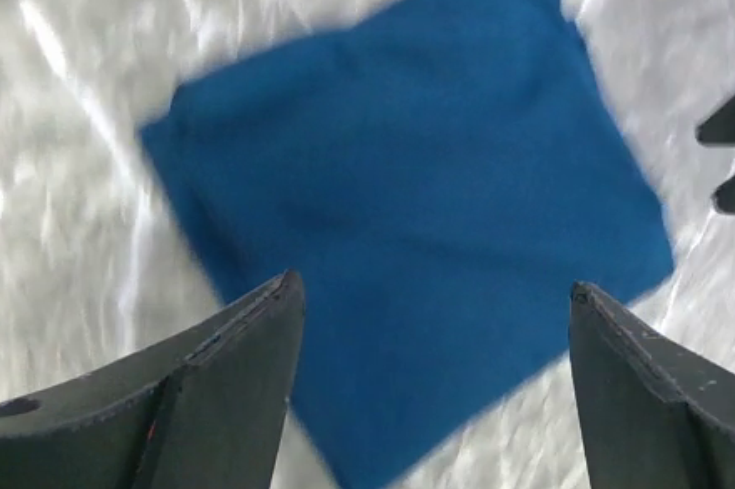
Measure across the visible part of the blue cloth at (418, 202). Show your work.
True span: about 20.3 cm
Edge pixels: (339, 29), (505, 393)
Span in the image = sqrt((505 - 339)^2 + (393 - 29)^2) = 400 px
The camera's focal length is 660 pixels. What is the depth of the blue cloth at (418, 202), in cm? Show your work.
Distance = focal length * true span / span in the image = 660 * 20.3 / 400 = 33.5 cm
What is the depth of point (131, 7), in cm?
27.8
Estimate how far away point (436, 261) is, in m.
0.33
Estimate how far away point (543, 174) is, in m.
0.36
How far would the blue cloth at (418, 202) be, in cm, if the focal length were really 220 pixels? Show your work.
Distance = focal length * true span / span in the image = 220 * 20.3 / 400 = 11.2 cm
